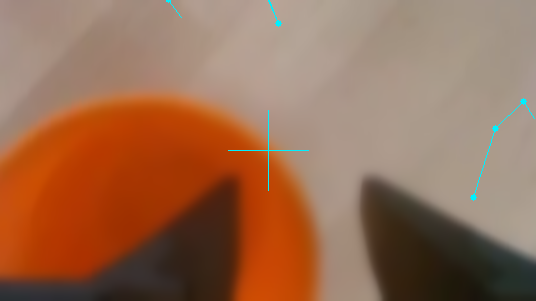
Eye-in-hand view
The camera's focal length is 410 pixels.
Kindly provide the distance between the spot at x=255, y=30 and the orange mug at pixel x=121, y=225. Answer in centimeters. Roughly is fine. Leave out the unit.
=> 10
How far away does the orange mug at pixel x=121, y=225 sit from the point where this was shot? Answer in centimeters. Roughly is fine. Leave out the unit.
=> 17
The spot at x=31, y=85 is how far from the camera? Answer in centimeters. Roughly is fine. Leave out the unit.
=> 17
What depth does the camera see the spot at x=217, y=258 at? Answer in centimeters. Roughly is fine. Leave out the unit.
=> 8
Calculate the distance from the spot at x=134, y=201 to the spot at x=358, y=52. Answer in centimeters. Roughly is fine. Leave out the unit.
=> 12
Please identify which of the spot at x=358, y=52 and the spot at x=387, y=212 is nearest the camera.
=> spot at x=387, y=212
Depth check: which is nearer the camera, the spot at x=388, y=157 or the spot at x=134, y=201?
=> spot at x=134, y=201
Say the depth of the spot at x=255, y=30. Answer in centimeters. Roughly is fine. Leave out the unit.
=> 18
